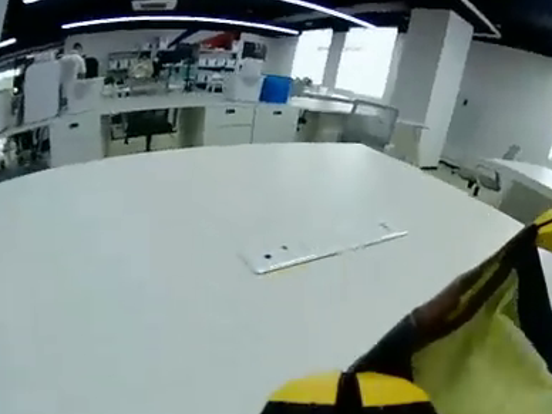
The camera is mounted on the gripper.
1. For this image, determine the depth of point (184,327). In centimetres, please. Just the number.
26.8
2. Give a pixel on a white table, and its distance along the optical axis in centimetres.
(90,282), 31.0 cm
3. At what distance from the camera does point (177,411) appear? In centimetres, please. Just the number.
18.5
